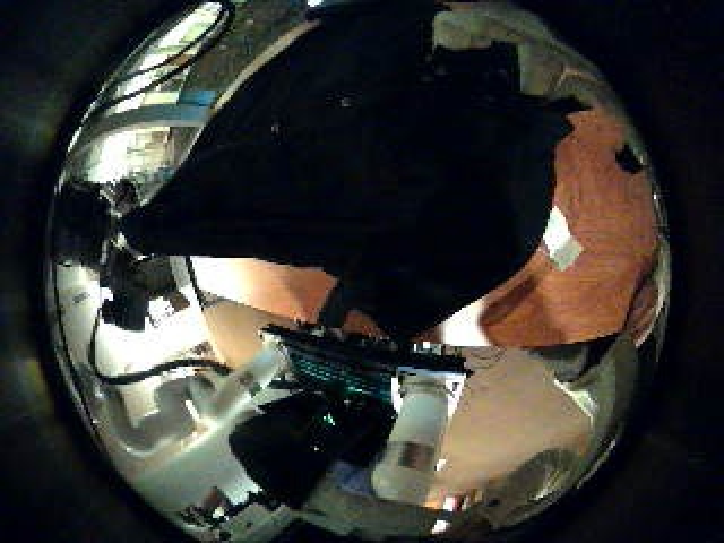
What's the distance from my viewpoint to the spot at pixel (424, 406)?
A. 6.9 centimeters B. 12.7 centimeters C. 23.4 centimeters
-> C
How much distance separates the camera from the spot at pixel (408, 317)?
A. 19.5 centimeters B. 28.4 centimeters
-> A
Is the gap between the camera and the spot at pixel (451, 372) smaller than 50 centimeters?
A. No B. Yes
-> B
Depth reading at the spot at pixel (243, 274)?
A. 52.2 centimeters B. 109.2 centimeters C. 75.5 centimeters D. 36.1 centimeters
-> D
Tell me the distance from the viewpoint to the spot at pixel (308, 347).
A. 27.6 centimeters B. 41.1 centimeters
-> B
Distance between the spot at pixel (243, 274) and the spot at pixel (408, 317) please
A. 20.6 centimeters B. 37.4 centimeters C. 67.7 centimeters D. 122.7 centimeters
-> B
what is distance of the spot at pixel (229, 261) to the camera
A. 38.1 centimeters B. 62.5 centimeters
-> A
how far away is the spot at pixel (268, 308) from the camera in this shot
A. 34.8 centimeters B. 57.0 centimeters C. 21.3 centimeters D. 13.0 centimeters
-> A
